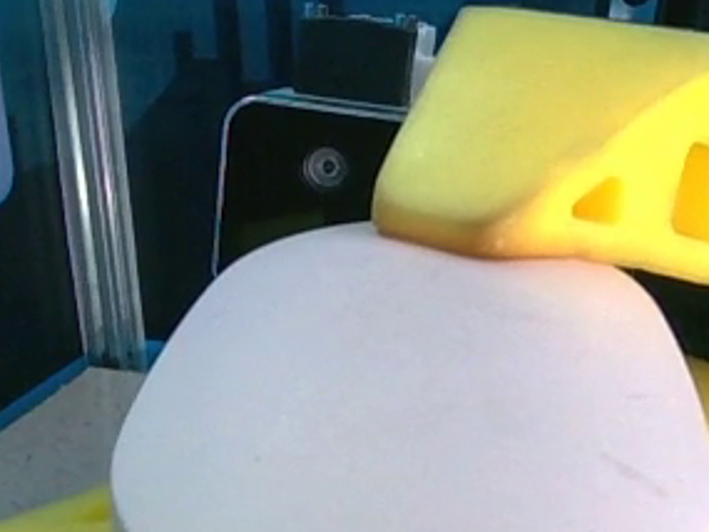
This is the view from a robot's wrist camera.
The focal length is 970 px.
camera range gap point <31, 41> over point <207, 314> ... 657 mm.
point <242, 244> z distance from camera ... 190 mm.
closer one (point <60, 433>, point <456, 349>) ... Point <456, 349>.
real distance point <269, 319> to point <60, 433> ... 644 mm.
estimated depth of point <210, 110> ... 756 mm.
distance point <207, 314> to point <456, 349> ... 20 mm.
